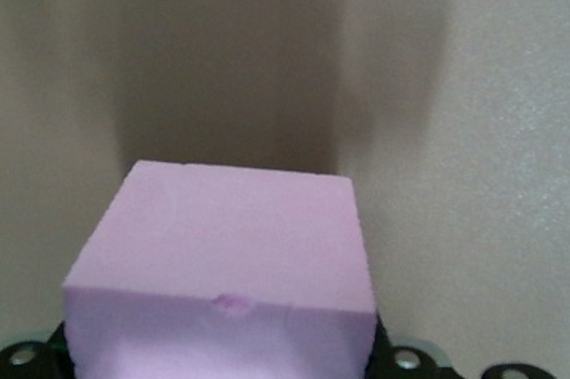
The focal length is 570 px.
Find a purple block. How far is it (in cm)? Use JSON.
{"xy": [219, 294], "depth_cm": 11.1}
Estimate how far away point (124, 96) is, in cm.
19.2
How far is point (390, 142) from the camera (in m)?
0.177
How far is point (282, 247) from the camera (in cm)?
12.7
